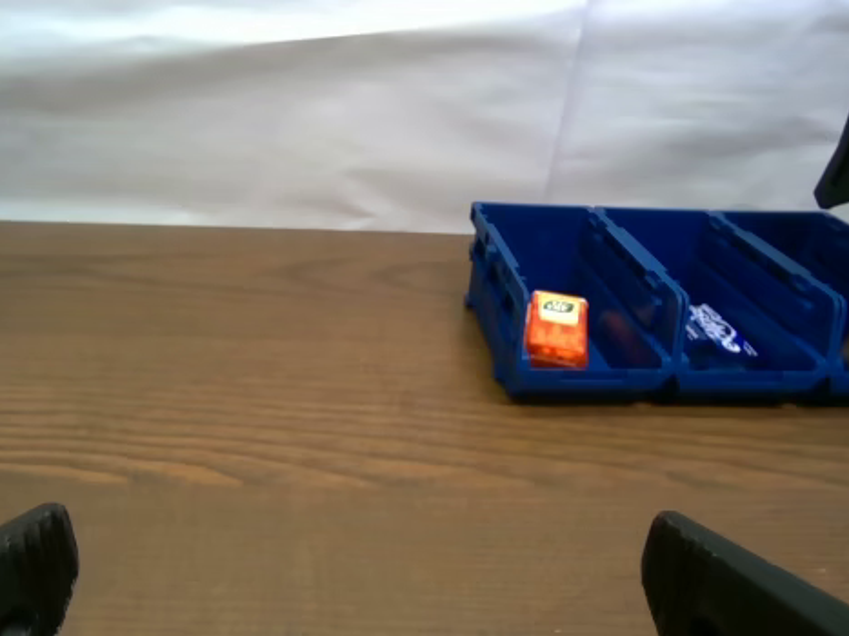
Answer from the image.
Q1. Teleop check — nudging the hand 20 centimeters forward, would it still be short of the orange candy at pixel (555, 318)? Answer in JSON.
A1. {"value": true}

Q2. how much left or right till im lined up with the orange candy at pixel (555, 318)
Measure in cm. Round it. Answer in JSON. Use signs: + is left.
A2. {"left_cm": -12}

